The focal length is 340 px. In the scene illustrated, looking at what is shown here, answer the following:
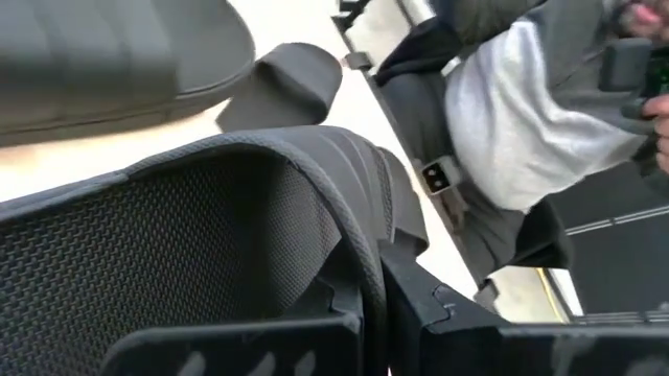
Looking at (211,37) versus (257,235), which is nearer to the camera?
(257,235)

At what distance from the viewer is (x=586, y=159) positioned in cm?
71.6

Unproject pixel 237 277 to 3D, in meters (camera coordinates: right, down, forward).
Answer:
(-0.039, 0.034, 0.133)

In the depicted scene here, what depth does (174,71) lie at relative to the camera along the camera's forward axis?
0.549ft

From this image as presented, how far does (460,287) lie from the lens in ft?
1.55

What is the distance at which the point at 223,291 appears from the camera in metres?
0.13

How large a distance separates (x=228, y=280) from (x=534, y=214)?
38.92 inches

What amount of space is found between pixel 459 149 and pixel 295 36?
1.787 feet

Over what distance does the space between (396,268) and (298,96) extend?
0.35 m

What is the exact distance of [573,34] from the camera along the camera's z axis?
67.6 cm

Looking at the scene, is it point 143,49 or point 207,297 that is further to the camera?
point 143,49

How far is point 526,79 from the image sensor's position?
2.376 ft

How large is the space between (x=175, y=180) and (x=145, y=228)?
18 mm

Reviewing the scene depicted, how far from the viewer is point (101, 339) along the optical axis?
0.358 feet

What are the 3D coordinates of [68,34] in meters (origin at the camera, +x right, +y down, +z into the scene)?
(-0.108, -0.063, 0.135)

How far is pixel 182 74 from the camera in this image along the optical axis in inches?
6.85

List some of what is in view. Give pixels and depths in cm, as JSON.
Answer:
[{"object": "ribbed strap", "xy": [209, 240], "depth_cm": 12.4}]

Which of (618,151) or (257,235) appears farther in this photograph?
(618,151)
